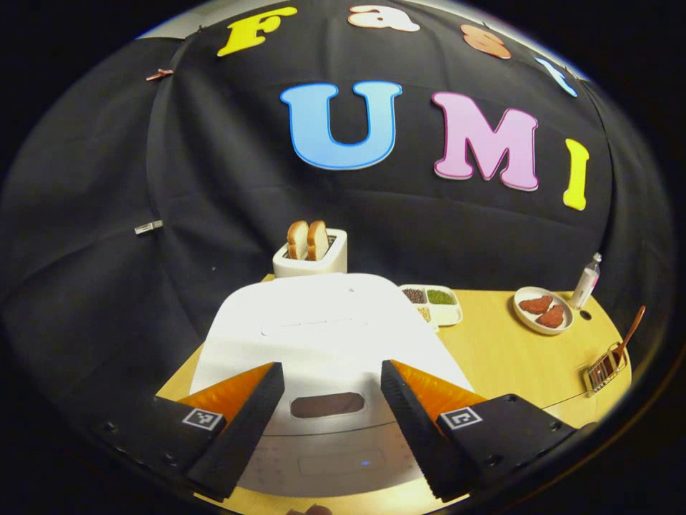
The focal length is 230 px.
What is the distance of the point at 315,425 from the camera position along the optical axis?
4.80 inches

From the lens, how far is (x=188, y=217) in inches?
24.68

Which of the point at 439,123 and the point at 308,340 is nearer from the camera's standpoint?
the point at 308,340

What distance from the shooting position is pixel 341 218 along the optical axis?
62.6 centimetres

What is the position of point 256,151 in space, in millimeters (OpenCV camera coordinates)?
(-241, -349, 558)

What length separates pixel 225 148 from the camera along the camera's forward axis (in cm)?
54.1

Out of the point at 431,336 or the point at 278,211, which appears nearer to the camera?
the point at 431,336

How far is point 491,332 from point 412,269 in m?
0.314

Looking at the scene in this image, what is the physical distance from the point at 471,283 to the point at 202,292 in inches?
37.20

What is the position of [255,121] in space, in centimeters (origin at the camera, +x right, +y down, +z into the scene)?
(-24.4, -45.0, 51.7)

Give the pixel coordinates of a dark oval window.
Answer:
(326, 405)

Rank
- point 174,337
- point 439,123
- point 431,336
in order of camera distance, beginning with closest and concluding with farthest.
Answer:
point 431,336, point 439,123, point 174,337

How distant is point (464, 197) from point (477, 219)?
0.082 metres

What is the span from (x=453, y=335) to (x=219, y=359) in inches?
18.08

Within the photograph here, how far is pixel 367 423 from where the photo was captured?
12.4 cm

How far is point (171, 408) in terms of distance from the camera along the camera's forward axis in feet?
0.177

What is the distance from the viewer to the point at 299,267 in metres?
0.456

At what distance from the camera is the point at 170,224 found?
0.618m
